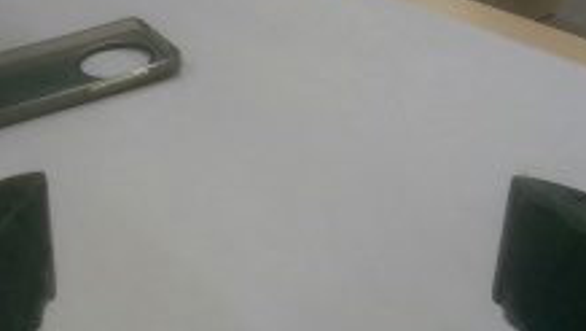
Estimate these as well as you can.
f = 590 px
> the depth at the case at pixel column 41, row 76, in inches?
approx. 14.7 in
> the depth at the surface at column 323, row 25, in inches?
approx. 18.3 in
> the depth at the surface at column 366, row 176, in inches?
approx. 12.2 in
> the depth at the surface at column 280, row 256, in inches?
approx. 10.2 in
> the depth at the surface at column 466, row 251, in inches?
approx. 10.6 in
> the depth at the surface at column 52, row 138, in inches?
approx. 12.6 in
